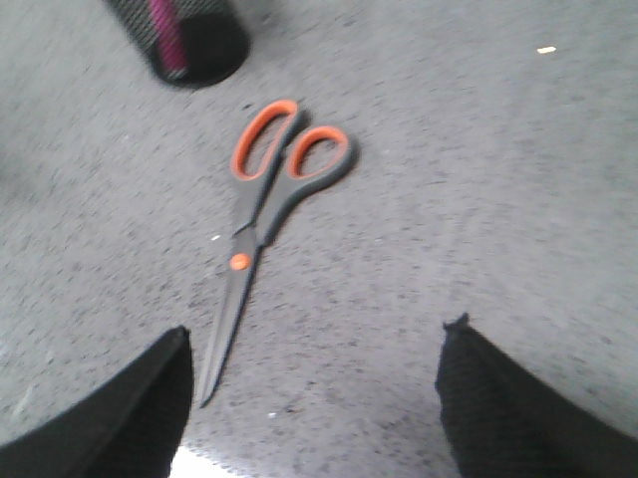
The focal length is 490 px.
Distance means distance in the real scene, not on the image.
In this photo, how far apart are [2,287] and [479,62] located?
34.0 centimetres

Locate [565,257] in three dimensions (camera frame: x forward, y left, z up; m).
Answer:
(0.259, -0.128, -0.015)

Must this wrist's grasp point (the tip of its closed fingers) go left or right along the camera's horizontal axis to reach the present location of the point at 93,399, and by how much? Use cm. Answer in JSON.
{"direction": "left", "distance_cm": 3.8}

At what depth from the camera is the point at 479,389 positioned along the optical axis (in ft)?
0.30

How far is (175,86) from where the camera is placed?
36.5 centimetres

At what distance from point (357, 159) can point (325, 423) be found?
0.514 ft

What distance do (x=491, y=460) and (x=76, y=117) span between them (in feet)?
1.22

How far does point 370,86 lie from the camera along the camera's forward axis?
0.34m

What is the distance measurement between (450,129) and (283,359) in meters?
0.17

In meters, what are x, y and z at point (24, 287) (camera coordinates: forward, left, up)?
(0.305, 0.185, -0.036)

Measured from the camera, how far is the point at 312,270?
0.28 m

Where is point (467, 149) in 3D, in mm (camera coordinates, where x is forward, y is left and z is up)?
(299, -88, 48)

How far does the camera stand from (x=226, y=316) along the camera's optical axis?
27.0cm

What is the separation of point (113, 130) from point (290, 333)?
20.4 cm

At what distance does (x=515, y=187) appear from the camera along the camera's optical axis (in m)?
0.28

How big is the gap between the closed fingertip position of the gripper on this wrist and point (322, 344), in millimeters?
145

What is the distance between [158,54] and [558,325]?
31.6 centimetres

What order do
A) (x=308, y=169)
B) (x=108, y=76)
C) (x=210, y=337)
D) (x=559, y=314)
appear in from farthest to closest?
(x=108, y=76) → (x=308, y=169) → (x=210, y=337) → (x=559, y=314)

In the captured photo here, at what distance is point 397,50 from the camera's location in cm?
34.6

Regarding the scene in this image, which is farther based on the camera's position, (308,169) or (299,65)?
(299,65)

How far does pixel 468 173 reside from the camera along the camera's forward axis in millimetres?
291

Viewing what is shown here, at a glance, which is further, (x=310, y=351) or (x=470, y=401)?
(x=310, y=351)

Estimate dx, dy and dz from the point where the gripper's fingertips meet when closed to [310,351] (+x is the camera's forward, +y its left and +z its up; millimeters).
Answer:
(141, 7, -33)

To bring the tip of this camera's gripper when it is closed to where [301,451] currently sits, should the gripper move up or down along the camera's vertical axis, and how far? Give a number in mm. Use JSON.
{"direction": "down", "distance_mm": 76}

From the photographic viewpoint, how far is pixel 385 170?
0.30 metres

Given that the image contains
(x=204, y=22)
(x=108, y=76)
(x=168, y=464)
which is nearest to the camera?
(x=168, y=464)

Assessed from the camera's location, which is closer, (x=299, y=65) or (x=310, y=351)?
(x=310, y=351)
